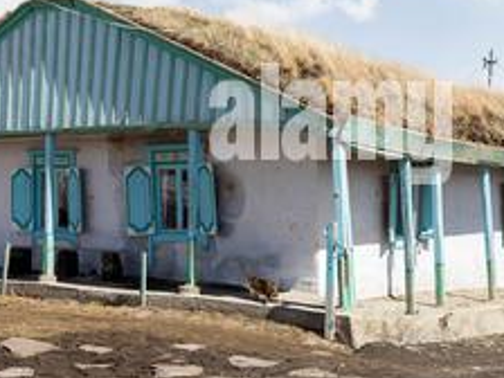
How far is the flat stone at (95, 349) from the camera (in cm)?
1019.5
